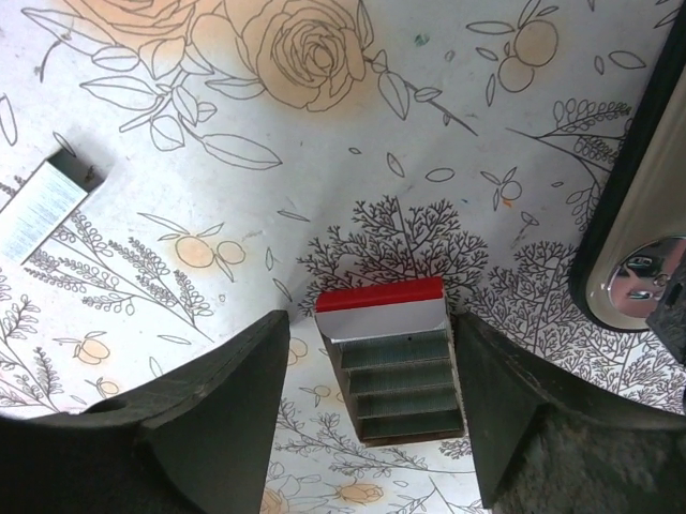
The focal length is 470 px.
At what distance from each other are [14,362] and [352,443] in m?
0.129

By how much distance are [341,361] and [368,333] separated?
1.7cm

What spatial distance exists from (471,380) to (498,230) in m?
0.042

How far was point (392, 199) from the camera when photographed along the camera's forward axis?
12.6 centimetres

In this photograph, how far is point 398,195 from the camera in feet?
0.412

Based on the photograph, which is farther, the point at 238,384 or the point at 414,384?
the point at 414,384

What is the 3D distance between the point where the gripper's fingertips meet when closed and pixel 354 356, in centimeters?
1.4

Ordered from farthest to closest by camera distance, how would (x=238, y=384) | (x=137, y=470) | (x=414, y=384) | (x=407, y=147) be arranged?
(x=414, y=384) → (x=407, y=147) → (x=238, y=384) → (x=137, y=470)

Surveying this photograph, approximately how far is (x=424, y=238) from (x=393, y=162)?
0.025m

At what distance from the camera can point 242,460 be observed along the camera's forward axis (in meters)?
0.099

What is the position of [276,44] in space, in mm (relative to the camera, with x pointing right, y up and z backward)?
(-15, 48, -107)

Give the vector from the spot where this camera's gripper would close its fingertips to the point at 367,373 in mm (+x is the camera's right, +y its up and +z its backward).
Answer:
(-1, -20, -9)

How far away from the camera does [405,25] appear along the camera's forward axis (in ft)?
0.335

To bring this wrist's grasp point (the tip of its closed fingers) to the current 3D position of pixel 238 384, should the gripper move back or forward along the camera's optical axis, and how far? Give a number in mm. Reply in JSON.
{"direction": "back", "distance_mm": 53}

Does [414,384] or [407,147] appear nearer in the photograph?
[407,147]

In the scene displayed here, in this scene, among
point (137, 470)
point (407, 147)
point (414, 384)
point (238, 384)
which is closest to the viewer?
point (137, 470)

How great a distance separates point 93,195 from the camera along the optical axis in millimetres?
132

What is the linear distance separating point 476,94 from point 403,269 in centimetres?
5.4

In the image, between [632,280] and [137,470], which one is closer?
[137,470]

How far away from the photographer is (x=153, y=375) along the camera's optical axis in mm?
173

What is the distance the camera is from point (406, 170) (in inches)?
4.78

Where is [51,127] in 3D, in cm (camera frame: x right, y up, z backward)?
(-7.3, 3.3, -12.2)

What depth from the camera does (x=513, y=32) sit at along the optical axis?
3.98 inches

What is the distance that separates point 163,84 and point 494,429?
11.0 cm

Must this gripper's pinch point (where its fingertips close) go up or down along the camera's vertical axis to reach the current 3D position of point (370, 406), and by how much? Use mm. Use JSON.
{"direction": "down", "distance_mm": 33}

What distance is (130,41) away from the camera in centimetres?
10.9

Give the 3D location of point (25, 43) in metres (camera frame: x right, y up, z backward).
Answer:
(-0.073, 0.049, -0.111)
